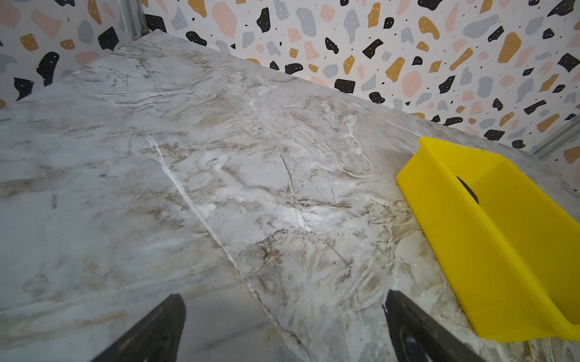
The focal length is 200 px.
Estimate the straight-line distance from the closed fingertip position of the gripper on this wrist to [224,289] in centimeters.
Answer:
10.7

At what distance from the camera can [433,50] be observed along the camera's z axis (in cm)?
49.6

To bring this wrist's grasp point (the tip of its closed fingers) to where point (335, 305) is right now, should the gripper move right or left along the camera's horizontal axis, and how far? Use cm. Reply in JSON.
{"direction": "right", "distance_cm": 4.8}

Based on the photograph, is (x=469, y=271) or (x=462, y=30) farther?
(x=462, y=30)

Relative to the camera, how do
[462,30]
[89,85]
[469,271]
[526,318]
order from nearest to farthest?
[526,318] → [469,271] → [89,85] → [462,30]

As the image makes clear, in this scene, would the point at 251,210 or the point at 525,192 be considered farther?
the point at 525,192

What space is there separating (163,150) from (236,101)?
165mm

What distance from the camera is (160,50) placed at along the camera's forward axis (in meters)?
0.418

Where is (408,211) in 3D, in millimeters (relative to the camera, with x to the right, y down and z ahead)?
(181, 30, 302)

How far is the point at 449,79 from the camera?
1.765ft

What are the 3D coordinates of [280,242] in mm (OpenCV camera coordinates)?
(-6, 53, 222)

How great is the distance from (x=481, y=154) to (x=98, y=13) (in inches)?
28.82

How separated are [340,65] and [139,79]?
44.8cm

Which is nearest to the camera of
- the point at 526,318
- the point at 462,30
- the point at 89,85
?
the point at 526,318

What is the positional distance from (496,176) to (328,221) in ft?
1.030

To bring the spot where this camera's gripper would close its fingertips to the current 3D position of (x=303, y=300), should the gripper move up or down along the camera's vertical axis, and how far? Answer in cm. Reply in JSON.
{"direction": "down", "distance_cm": 4.6}

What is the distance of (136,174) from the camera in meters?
0.229

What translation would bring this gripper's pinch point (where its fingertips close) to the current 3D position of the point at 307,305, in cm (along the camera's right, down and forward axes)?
(2.0, 4.9, 9.6)

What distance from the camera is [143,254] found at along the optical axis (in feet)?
0.596

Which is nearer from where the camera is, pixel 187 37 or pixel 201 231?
pixel 201 231

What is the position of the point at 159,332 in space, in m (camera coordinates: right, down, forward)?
(-0.048, 0.050, 0.076)

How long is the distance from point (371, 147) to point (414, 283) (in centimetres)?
23.8

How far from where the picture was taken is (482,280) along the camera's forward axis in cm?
20.8

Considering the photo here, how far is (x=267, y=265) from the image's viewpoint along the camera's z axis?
0.203 metres

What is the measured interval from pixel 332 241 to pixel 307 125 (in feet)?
0.732

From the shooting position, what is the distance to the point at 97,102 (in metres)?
0.283

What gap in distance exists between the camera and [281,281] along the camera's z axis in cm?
19.7
